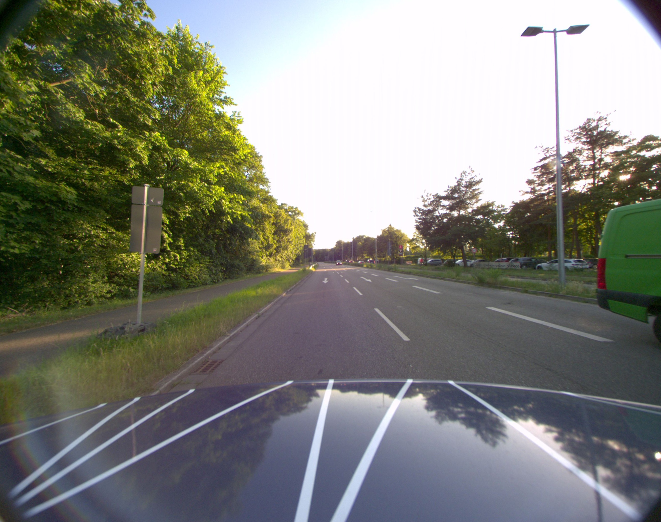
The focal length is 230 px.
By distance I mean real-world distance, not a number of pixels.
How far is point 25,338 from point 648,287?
1151 cm

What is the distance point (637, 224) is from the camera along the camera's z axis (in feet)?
12.5

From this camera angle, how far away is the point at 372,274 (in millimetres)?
24403

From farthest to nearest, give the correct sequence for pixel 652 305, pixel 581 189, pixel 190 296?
pixel 581 189 → pixel 190 296 → pixel 652 305

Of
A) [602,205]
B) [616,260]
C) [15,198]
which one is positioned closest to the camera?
[616,260]

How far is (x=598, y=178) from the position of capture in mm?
29202

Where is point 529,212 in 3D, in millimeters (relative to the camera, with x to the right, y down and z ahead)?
(37419, -9712, 44037)

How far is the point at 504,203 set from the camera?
168 ft

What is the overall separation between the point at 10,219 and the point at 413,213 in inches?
1523

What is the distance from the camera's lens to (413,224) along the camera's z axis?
132ft

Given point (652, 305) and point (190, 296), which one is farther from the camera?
point (190, 296)

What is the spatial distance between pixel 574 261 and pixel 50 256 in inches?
523

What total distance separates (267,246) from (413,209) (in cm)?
2364

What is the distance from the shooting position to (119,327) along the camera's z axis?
573 cm

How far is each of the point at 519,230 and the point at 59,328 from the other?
6062cm

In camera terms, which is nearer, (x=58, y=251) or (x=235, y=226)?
(x=58, y=251)

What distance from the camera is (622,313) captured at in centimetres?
435

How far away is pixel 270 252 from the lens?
110 feet

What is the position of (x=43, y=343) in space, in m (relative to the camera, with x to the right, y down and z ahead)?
(-5.75, 1.60, 4.62)

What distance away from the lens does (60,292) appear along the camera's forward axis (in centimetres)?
704

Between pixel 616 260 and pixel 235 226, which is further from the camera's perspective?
pixel 235 226

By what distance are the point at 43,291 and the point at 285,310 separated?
23.4 ft

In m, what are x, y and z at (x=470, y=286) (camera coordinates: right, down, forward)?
(7.74, 1.26, 12.94)
